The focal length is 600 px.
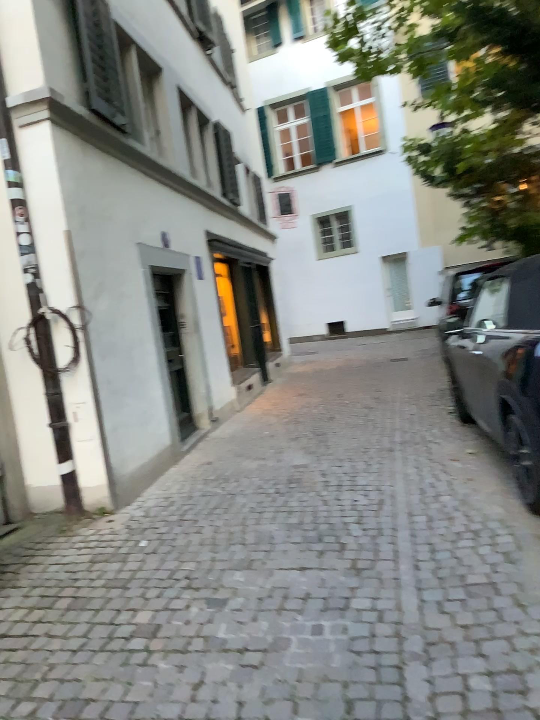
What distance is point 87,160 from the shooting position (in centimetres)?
452

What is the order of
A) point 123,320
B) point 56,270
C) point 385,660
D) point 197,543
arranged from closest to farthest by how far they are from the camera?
point 385,660 → point 197,543 → point 56,270 → point 123,320

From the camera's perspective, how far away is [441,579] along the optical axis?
2.73m

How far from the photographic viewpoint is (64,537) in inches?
154

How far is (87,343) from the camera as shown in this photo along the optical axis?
4.24 meters

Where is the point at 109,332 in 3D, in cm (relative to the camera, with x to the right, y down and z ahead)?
(-121, -15, 457)

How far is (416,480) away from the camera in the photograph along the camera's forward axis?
4.18 meters

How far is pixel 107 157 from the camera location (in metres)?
4.86

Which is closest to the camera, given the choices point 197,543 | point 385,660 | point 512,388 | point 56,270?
point 385,660

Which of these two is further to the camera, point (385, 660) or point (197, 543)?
point (197, 543)

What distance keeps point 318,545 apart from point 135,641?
45.2 inches

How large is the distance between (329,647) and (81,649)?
1.04m

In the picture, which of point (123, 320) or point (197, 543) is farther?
point (123, 320)

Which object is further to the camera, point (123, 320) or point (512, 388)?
point (123, 320)

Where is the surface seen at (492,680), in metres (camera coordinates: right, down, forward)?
(0.75, 1.10, 2.01)

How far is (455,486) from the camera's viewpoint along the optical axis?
393 centimetres

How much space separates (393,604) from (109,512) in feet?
7.91

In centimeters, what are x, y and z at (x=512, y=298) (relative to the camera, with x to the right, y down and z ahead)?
(150, -33, 370)

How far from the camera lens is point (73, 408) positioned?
4281 mm

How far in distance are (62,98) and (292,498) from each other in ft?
10.6

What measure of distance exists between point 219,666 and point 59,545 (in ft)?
6.07

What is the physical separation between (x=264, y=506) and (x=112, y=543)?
101cm

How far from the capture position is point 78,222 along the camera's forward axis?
14.2 ft
